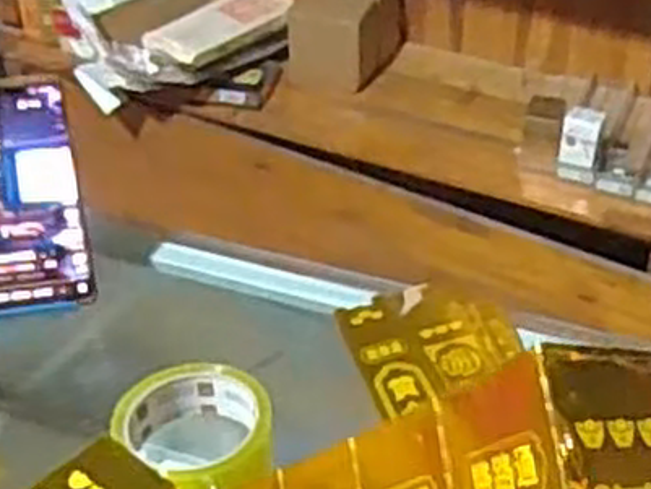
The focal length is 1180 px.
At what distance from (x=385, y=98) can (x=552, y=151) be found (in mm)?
315

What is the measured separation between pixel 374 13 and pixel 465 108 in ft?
0.68

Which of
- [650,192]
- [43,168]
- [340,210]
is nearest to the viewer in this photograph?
[43,168]

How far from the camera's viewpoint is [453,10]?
182.1 centimetres

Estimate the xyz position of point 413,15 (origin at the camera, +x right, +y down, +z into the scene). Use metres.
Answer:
(0.136, -0.353, 1.833)

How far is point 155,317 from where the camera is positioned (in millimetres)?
1180

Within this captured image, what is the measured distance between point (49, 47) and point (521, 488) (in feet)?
5.63

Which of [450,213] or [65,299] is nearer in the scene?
[65,299]

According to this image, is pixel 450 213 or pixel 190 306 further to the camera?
pixel 450 213

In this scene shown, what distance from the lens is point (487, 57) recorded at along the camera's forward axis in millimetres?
1841

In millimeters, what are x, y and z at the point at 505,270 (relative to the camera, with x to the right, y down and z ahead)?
(252, 36, 1638)

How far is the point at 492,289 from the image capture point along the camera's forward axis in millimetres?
1644

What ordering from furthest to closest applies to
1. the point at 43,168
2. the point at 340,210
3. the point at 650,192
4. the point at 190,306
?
the point at 340,210
the point at 650,192
the point at 190,306
the point at 43,168

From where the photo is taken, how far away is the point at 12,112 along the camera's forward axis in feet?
2.56

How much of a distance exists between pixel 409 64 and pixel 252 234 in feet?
1.19

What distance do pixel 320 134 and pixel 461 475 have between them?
1491 mm

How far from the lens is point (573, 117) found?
1.58 m

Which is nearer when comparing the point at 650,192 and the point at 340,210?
the point at 650,192

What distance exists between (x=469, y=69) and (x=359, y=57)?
18.5cm

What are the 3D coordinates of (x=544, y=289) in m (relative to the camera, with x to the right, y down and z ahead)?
(0.302, 0.062, 1.610)

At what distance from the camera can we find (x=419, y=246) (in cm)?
169.0

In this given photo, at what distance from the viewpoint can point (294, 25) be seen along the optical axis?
175.3cm

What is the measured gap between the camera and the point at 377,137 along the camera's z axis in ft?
5.83
